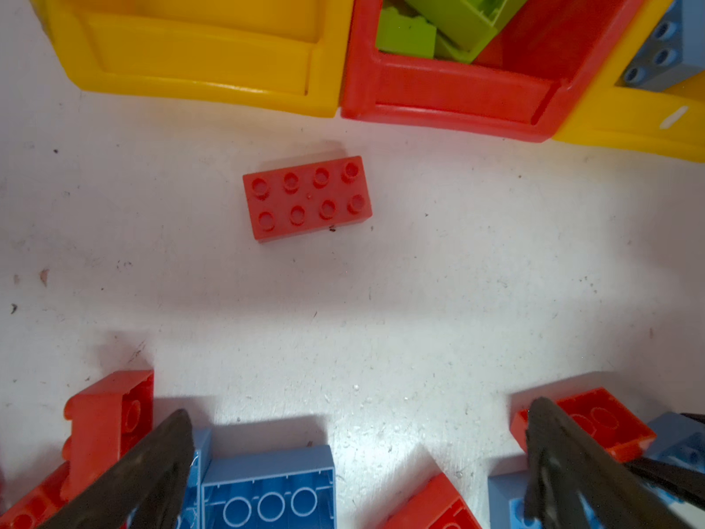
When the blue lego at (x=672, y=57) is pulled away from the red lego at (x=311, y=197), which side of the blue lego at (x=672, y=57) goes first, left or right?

right

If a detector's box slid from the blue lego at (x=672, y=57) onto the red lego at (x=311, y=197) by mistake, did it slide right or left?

left

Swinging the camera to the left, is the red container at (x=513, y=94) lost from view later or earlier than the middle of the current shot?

earlier

